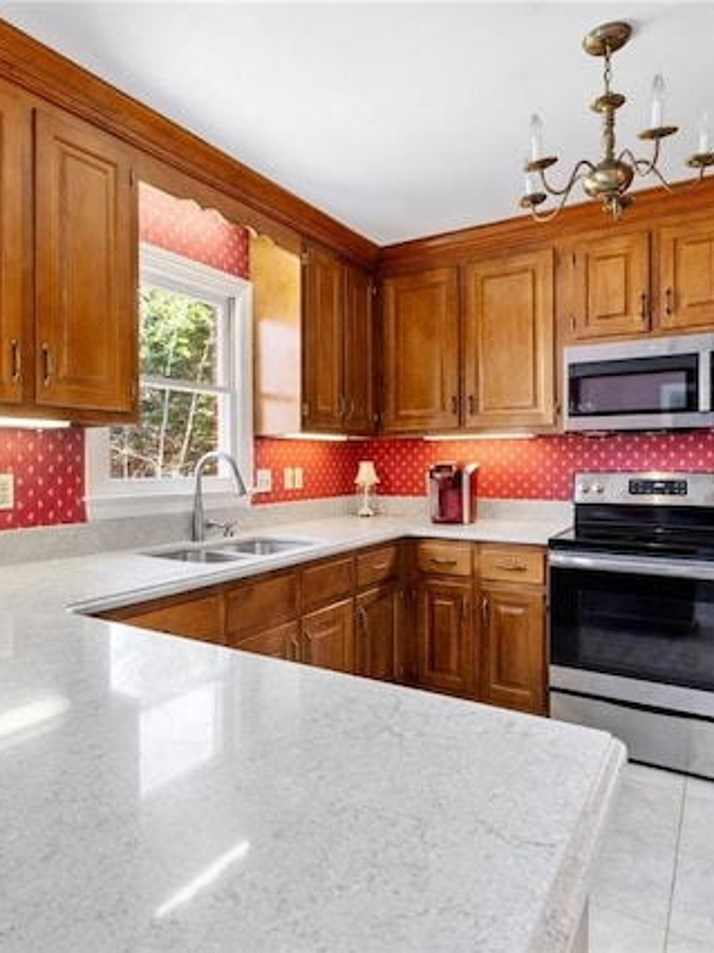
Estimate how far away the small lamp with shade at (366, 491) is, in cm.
379.1
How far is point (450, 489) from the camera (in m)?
3.420
